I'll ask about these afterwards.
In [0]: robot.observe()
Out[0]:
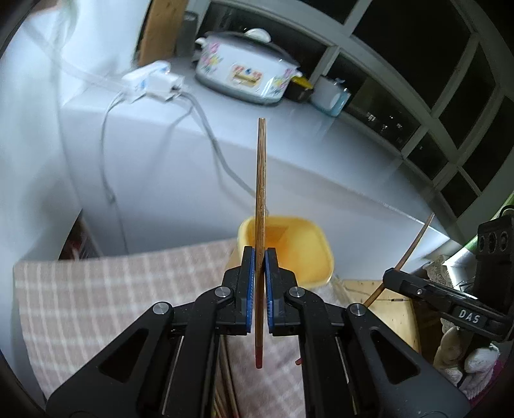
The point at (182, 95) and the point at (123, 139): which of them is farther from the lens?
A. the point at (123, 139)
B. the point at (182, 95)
B
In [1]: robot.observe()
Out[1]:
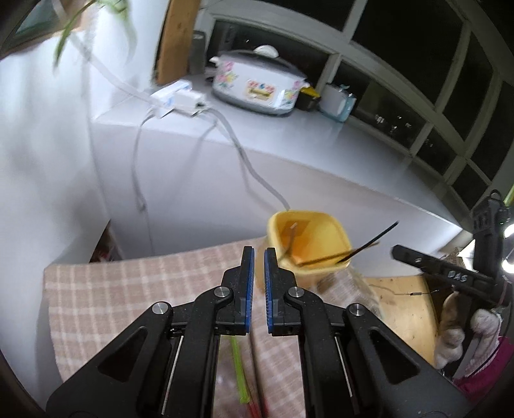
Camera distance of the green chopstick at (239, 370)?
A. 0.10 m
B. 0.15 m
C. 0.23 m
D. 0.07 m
C
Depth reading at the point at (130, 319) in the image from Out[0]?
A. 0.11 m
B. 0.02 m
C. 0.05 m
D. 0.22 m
D
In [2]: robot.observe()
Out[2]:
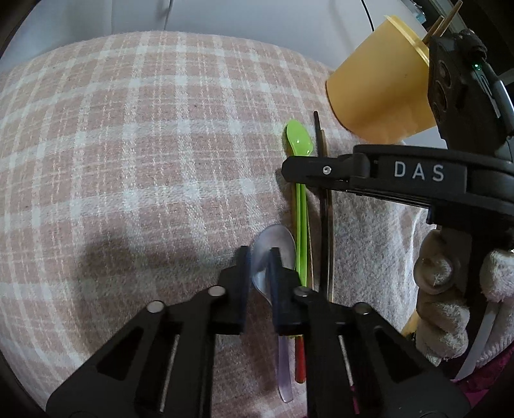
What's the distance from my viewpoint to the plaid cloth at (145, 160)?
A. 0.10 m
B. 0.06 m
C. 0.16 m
A
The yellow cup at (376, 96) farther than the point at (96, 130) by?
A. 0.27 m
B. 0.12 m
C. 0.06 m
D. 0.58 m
C
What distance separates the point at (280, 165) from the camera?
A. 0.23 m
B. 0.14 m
B
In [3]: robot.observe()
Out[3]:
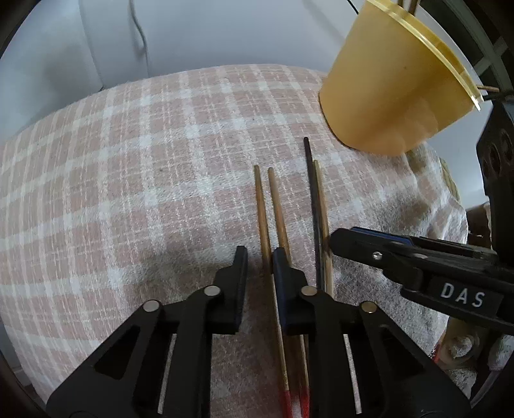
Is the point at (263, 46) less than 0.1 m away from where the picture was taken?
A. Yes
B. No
B
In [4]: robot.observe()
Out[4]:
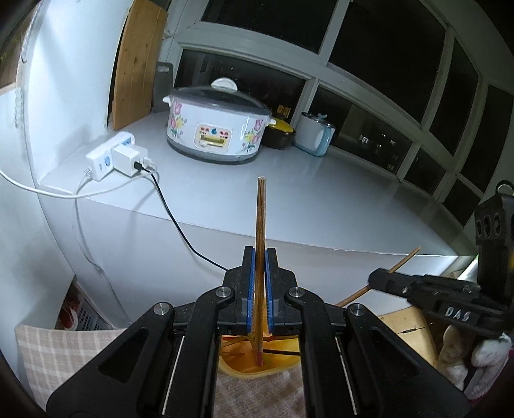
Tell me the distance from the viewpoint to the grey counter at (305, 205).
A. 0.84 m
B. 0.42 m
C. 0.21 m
B
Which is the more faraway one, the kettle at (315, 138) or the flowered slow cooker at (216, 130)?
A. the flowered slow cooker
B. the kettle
B
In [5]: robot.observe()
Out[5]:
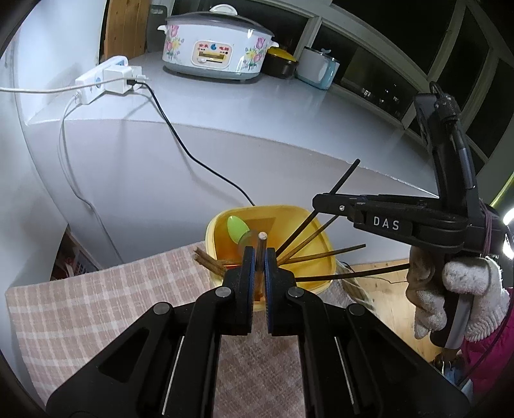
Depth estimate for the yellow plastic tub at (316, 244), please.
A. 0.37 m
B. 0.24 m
B
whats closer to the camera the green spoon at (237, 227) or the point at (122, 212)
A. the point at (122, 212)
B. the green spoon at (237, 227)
B
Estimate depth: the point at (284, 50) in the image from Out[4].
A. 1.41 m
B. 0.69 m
B
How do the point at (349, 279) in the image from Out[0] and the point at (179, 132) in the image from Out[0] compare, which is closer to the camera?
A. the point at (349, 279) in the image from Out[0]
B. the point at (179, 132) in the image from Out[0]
B
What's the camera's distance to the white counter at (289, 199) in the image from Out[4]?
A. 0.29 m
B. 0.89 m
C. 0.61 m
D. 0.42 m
D
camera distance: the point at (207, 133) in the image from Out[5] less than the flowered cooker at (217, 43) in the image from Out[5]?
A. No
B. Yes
B
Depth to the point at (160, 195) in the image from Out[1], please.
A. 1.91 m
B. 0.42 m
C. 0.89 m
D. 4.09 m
B
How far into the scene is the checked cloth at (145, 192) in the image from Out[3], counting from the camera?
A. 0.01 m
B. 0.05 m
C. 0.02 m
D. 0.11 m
D
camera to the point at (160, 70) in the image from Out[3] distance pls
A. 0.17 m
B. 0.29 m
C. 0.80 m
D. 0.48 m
B
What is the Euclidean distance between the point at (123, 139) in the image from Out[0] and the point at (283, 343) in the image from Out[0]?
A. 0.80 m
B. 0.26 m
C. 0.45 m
C
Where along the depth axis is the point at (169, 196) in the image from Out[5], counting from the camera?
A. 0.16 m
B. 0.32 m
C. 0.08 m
B
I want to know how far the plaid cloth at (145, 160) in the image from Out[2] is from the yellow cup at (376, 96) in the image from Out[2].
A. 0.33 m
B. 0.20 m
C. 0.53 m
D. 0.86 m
B
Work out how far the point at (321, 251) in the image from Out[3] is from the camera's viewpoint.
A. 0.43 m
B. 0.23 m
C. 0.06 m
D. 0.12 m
D
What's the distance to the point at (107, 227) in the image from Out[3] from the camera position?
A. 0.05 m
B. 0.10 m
B
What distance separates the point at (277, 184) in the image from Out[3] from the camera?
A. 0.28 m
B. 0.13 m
B
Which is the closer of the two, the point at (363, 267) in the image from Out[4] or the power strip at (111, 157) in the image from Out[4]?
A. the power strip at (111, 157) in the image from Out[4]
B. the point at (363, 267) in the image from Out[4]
A
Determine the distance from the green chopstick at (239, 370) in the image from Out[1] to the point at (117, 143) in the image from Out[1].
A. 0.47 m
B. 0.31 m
A
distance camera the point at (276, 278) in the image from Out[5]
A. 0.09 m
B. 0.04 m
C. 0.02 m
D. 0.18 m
A
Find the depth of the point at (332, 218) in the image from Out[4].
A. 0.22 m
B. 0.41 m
B
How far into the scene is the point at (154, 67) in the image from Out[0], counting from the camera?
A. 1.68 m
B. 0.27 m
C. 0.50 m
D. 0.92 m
B
